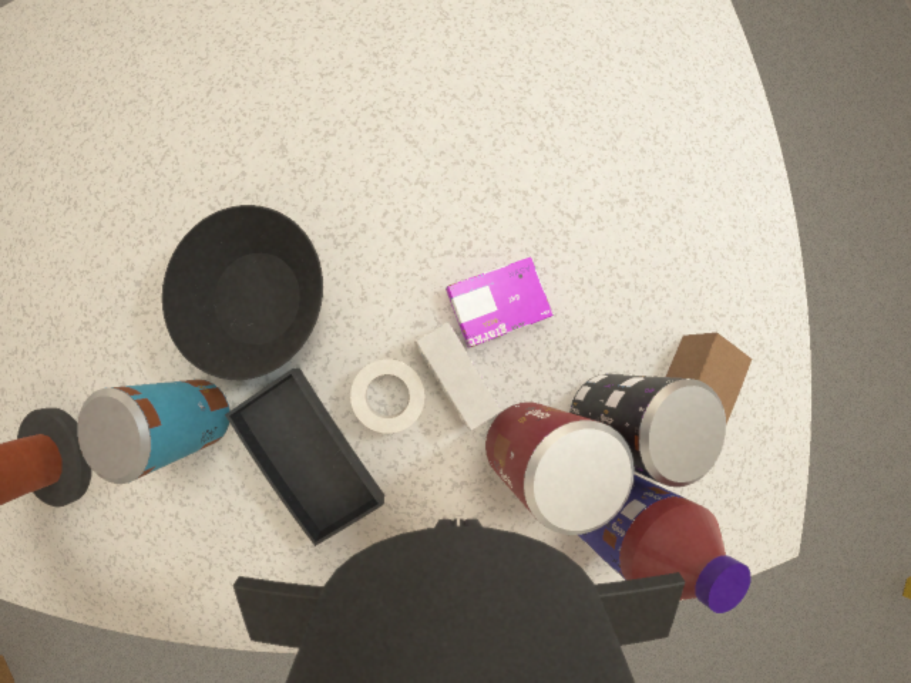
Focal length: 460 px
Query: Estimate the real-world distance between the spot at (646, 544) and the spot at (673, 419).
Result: 7.5 centimetres.
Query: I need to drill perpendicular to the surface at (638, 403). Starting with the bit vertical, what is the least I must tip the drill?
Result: 90°.
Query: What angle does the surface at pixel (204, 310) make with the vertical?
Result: 34°.
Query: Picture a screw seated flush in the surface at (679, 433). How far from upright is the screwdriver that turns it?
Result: 0°.
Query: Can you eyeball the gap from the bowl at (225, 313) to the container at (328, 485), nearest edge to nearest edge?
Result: 1.0 centimetres.
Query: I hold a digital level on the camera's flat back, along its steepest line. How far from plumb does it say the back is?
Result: 83°.
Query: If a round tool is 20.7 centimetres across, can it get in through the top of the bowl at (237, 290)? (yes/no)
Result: No.
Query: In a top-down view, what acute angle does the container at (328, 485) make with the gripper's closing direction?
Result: 57°.
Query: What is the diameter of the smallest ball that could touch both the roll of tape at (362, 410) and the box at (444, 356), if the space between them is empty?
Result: 1.0 centimetres.
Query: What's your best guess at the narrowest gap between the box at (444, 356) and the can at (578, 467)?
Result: 0.6 centimetres.
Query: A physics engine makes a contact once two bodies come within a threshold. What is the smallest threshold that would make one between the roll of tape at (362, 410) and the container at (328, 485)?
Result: 1.9 centimetres.
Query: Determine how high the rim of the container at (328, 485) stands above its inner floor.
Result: 2.3 centimetres.
